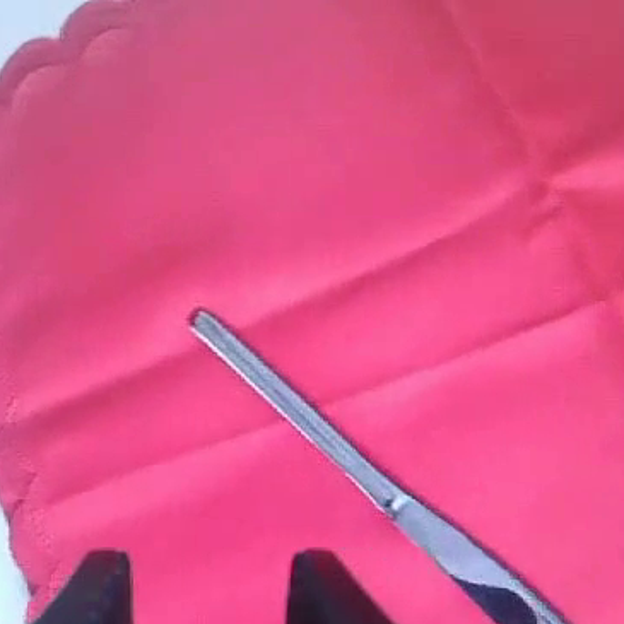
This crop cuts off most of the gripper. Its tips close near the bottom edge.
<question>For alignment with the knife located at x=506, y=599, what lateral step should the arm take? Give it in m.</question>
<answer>0.104 to the right</answer>
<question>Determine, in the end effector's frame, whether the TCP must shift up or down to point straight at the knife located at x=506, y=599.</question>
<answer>down</answer>
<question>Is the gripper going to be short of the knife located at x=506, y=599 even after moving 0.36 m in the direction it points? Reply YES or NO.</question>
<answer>NO</answer>
